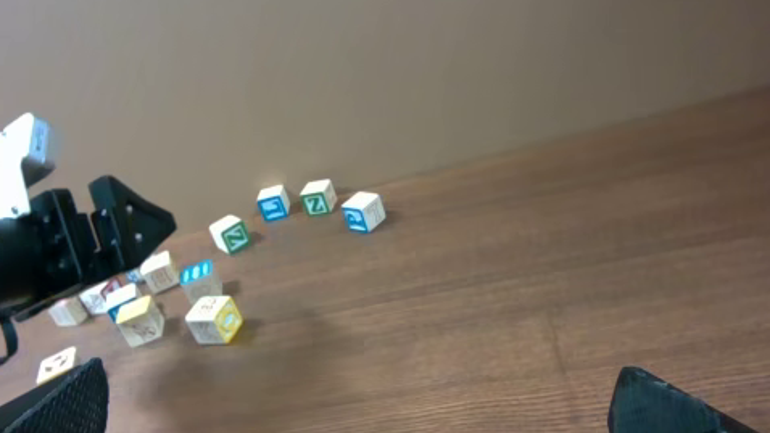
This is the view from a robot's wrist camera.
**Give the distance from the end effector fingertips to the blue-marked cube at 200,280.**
42.5 cm.

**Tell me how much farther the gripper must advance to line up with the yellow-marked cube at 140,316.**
Roughly 30.1 cm ahead of the tips.

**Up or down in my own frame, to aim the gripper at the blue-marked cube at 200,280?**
In the gripper frame, pointing straight at the blue-marked cube at 200,280 requires the gripper to move down.

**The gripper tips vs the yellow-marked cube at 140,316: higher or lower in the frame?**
The gripper tips are lower in the frame.

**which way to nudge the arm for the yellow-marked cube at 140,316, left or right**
For the yellow-marked cube at 140,316, it's left.

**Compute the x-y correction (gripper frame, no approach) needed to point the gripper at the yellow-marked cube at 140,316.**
The gripper should go 19.4 cm to the left and 21.2 cm down.

